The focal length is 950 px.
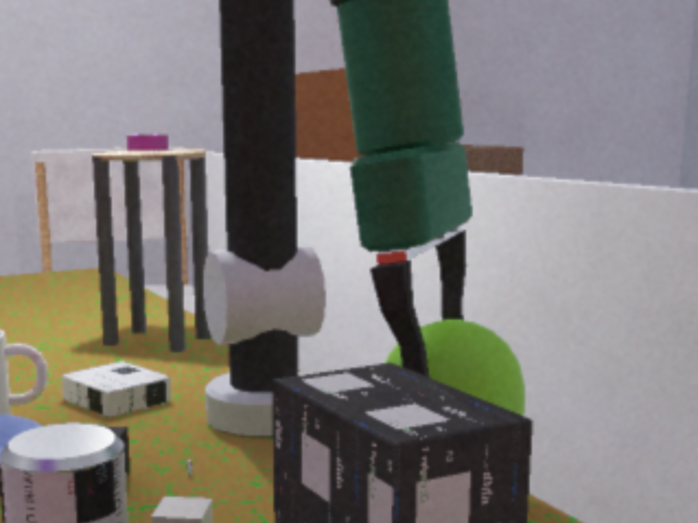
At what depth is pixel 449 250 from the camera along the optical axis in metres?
0.58

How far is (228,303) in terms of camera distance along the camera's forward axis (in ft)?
2.54

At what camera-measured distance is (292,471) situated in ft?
1.32

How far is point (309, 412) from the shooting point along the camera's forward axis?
38.4 cm

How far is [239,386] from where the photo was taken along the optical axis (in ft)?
2.67

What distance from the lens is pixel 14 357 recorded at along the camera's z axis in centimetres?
105.9

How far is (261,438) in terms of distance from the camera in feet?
2.61

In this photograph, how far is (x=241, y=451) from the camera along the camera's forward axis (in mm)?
763

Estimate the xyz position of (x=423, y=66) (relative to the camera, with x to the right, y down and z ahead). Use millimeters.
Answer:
(35, -95, 487)

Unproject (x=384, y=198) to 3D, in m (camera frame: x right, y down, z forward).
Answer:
(0.015, -0.030, 0.463)

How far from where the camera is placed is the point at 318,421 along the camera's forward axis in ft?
1.24
